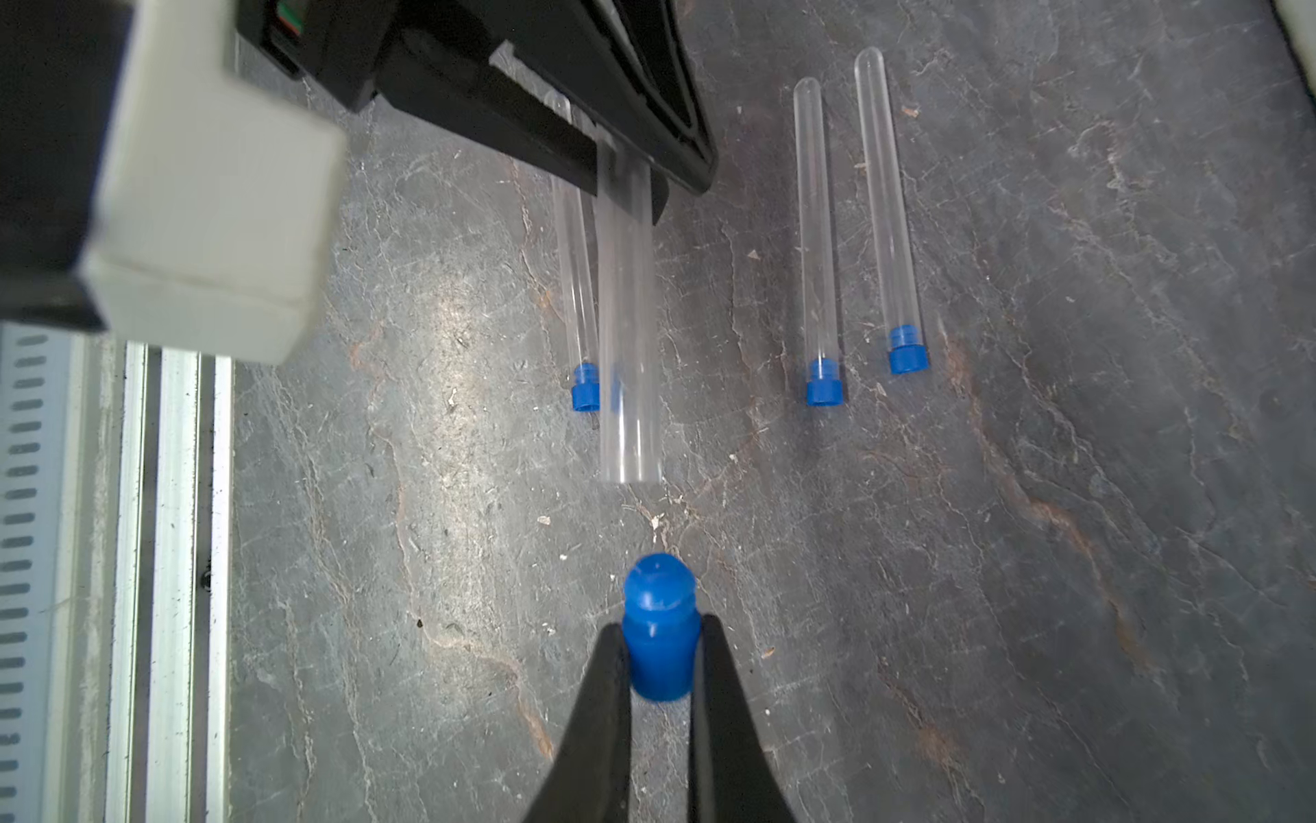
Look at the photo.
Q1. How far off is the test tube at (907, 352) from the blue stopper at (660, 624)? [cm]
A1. 18.9

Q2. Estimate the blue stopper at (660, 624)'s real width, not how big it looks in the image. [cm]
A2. 1.5

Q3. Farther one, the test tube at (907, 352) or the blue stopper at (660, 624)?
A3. test tube

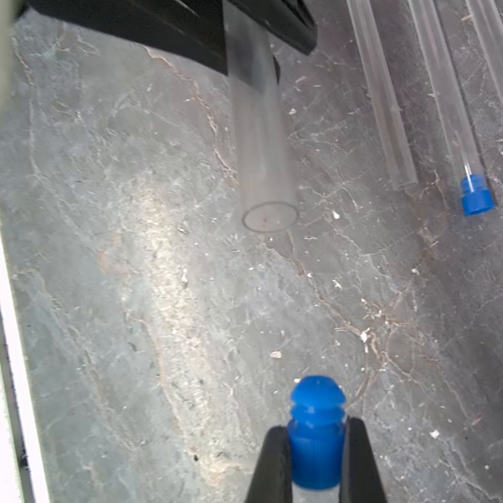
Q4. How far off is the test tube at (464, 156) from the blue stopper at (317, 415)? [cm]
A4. 18.6

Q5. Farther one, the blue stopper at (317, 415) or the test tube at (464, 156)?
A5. test tube

